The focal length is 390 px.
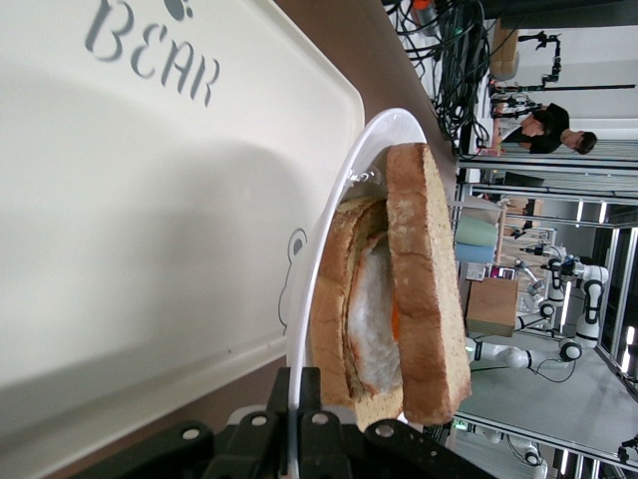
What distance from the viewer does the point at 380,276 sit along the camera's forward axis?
201 millimetres

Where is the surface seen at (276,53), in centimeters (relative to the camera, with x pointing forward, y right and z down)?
(29.0, -3.4, -14.4)

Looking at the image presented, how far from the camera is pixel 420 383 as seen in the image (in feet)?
0.554

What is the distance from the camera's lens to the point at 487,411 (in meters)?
2.112

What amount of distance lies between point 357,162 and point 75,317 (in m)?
0.150

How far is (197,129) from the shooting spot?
0.228 m

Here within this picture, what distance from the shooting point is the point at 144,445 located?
4.10 inches

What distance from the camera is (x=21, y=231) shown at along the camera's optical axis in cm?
15.0

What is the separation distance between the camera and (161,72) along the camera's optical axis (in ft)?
0.657

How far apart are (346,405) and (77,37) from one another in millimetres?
197

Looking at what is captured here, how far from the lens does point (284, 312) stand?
34.8cm

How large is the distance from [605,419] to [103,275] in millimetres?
2779

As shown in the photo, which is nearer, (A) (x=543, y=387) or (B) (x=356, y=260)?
(B) (x=356, y=260)

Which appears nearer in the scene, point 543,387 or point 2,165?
point 2,165

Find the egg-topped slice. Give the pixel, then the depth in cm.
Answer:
(351,329), 18.2 cm

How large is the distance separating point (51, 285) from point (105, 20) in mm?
119

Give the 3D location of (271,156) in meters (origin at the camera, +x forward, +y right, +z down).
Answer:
(0.302, -0.040, -0.069)
